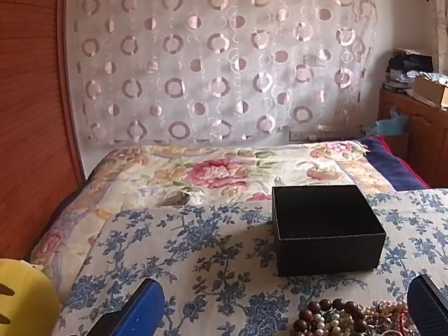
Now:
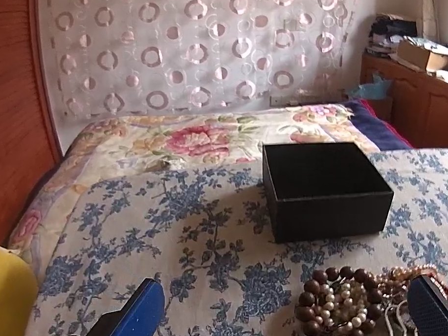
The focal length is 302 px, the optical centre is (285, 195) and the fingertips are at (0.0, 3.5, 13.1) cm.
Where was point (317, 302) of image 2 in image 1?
[309, 328]
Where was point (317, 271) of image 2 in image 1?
[312, 302]
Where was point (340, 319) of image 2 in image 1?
out of view
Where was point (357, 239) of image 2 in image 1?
[352, 275]
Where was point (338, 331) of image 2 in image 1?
out of view
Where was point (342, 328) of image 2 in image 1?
out of view
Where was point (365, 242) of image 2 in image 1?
[359, 278]
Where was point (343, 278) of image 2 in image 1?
[334, 308]
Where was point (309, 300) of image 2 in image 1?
[302, 326]
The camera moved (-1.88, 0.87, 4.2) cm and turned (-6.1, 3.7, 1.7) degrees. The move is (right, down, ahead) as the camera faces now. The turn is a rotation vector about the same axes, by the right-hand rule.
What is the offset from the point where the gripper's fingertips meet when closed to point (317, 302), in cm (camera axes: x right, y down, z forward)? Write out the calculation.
In image 1: (309, 328)
Lens distortion: significant, but it mostly cancels in the depth
With the camera's turn undone = (309, 328) rotated by (6.1, -3.7, -1.7) degrees = (292, 290)
Disparity in x = 292 − 317 = -25 px
Pixels from centre = 292 − 285 = 7 px
Depth = (focal length × move right − pixels from centre × move ahead) / disparity = (302 × (-1.88) − 7 × 4.2) / (-25) = (-567.76 − 29.4) / (-25) = -597.16 / (-25) = 23.9 cm
Right of the camera ≈ 2.6 cm
Down from the camera ≈ 8.9 cm
From the fingertips = (right, down, depth) − fingertips = (2.6, 8.9, 23.9) − (0.0, 3.5, 13.1) = (2.6, 5.4, 10.8) cm
Between the fingers? no
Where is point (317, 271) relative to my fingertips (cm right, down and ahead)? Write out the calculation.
In image 1: (312, 302)
Lens distortion: small
With the camera's turn undone = (312, 302) rotated by (6.1, -3.7, -1.7) degrees = (294, 266)
Disparity in x = 294 − 317 = -23 px
Pixels from centre = 294 − 285 = 9 px
Depth = (focal length × move right − pixels from centre × move ahead) / disparity = (302 × (-1.88) − 9 × 4.2) / (-23) = (-567.76 − 37.8) / (-23) = -605.56 / (-23) = 26.3 cm
Right of the camera ≈ 2.8 cm
Down from the camera ≈ 6.8 cm
From the fingertips = (right, down, depth) − fingertips = (2.8, 6.8, 26.3) − (0.0, 3.5, 13.1) = (2.8, 3.3, 13.2) cm
Between the fingers? no
